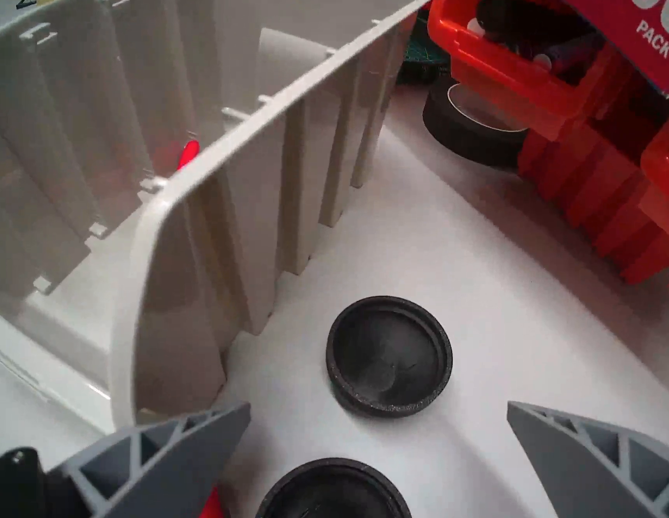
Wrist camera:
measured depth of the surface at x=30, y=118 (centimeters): 15.5
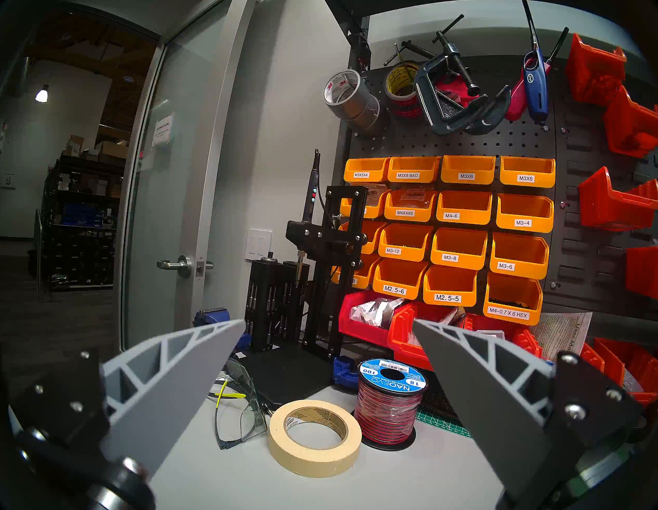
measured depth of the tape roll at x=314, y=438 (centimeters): 30.3
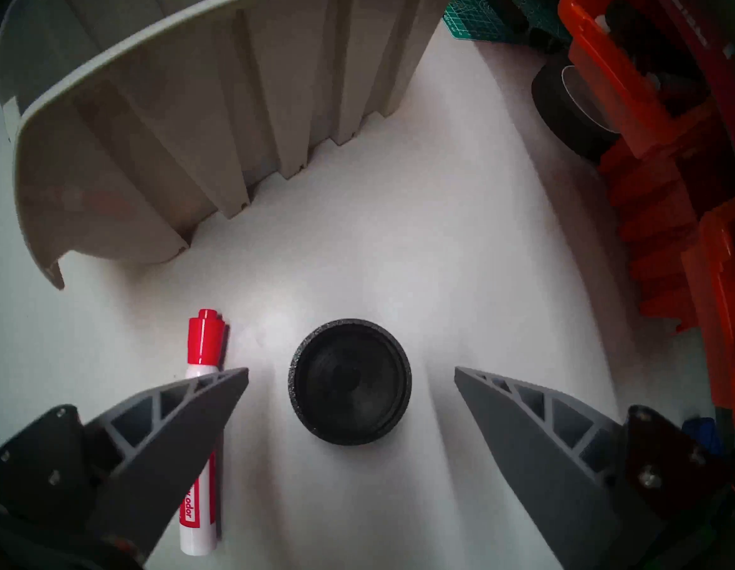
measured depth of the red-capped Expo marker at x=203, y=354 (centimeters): 14.3
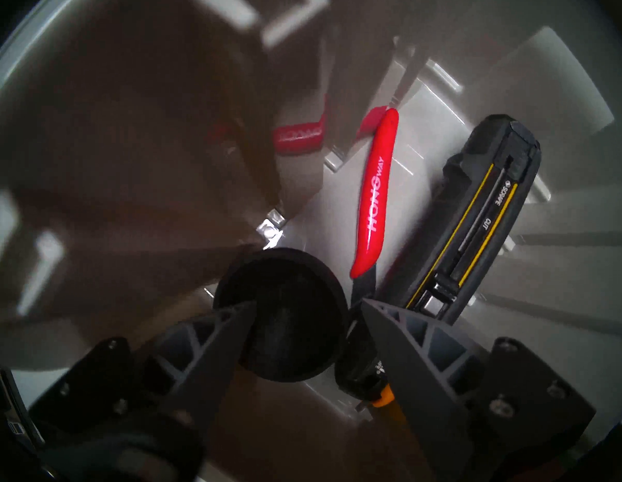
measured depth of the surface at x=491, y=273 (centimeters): 14.7
